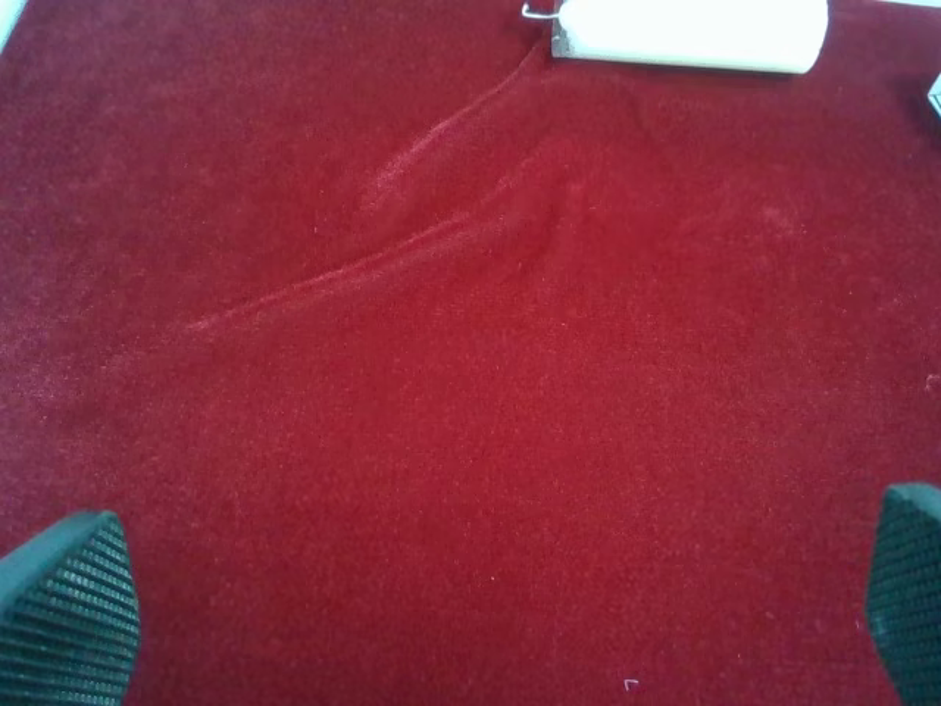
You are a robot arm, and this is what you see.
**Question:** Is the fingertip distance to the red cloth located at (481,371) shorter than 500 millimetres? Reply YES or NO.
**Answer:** YES.

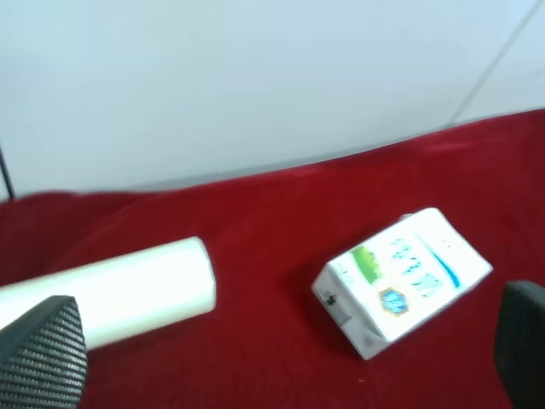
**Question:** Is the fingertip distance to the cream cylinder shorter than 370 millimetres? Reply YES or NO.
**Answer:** YES.

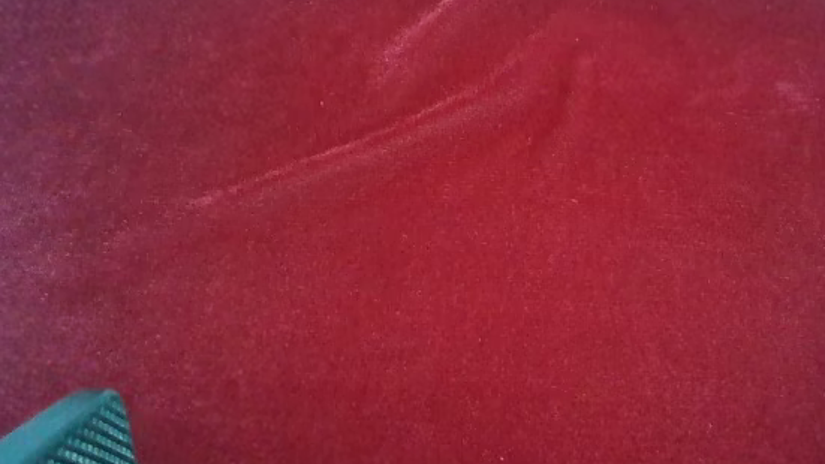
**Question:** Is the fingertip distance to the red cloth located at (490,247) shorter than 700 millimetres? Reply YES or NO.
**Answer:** YES.

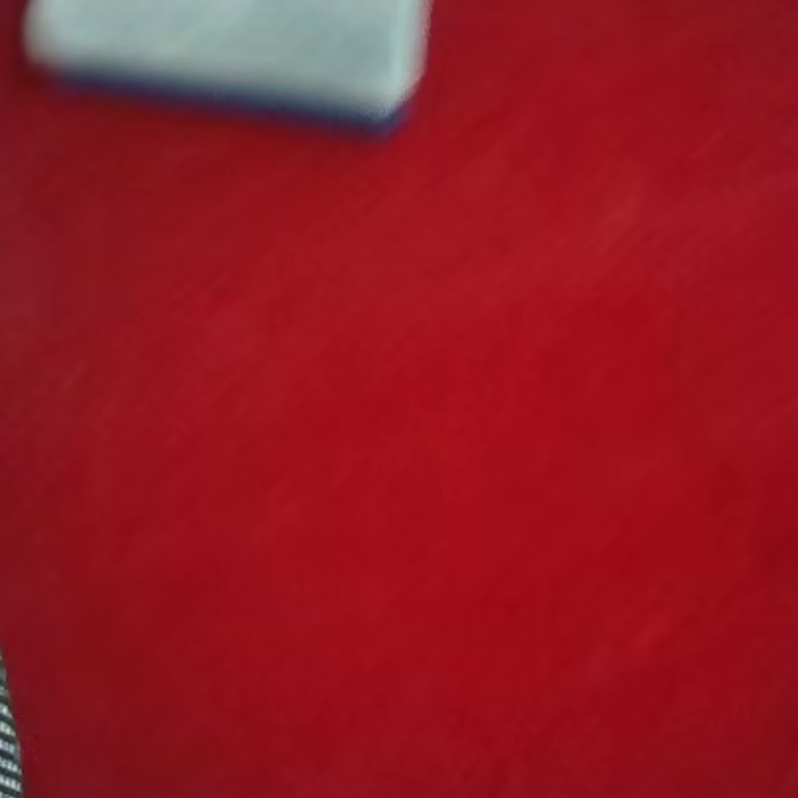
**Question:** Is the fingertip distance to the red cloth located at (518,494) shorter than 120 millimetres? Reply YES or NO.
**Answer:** NO.

